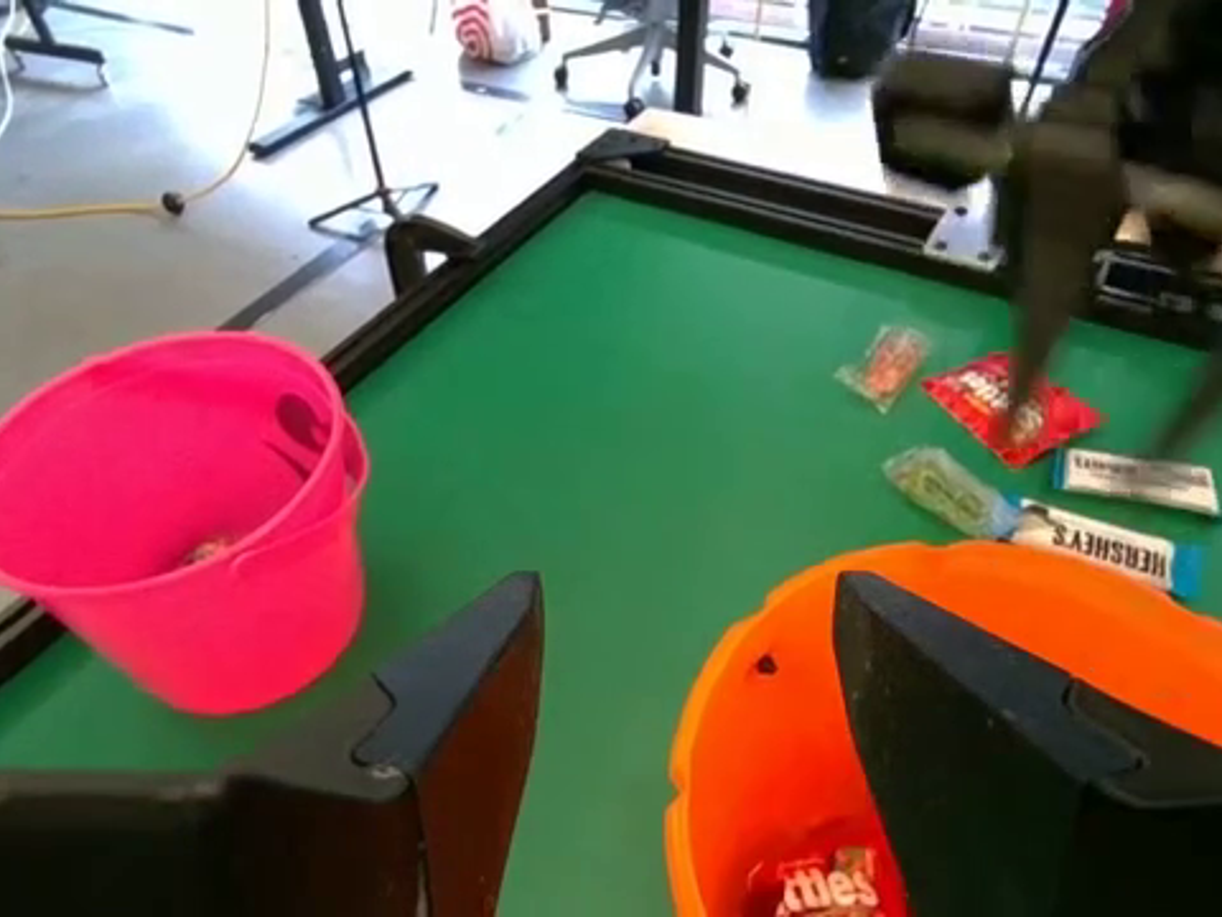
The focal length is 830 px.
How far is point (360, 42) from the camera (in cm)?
321.1
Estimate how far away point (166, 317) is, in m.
2.019
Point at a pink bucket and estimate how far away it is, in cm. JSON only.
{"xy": [164, 482], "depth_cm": 38.8}
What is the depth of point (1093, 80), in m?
0.215
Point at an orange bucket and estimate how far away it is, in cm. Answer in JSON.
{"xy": [765, 755], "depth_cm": 26.7}
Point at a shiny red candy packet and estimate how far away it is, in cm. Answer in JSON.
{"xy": [968, 390], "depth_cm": 49.4}
